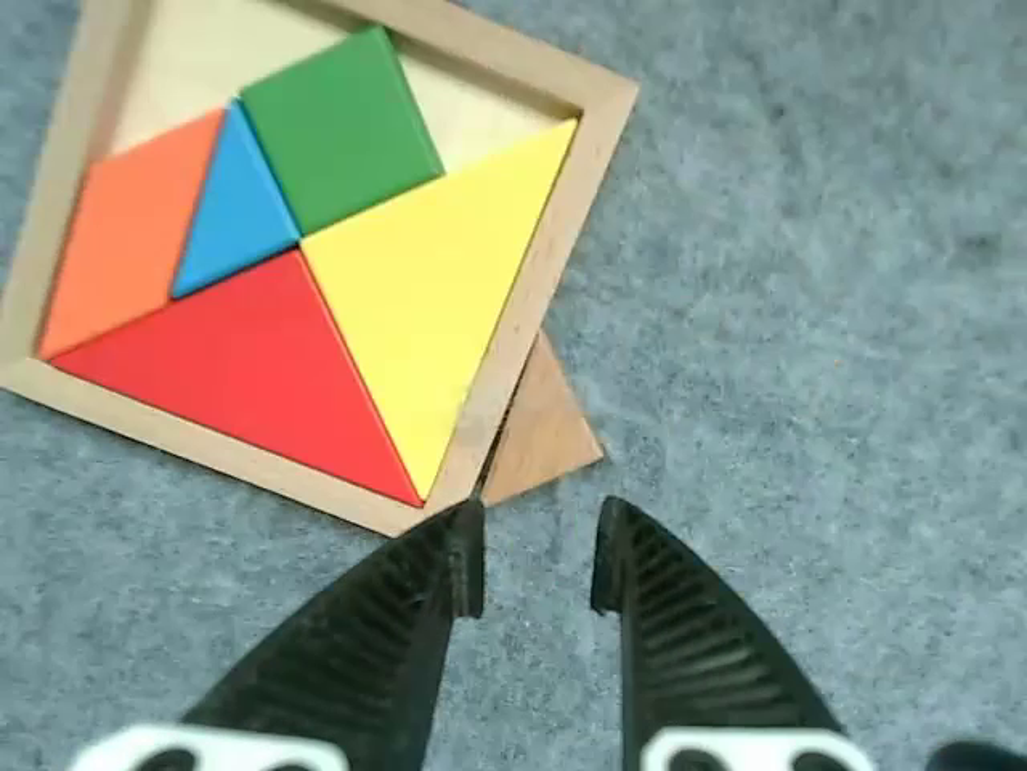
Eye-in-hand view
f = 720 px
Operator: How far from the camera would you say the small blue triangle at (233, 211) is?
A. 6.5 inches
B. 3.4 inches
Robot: A. 6.5 inches
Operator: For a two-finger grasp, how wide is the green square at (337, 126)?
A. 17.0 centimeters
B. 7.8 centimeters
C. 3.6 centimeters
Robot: C. 3.6 centimeters
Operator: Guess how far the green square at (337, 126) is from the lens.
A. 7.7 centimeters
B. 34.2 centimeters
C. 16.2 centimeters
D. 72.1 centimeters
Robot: C. 16.2 centimeters
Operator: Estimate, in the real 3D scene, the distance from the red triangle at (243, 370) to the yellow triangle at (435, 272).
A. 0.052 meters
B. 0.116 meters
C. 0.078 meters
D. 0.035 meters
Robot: A. 0.052 meters
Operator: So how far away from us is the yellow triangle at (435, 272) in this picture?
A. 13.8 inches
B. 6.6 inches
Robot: B. 6.6 inches
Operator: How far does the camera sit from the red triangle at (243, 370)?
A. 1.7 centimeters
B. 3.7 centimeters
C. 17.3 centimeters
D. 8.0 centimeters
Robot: C. 17.3 centimeters
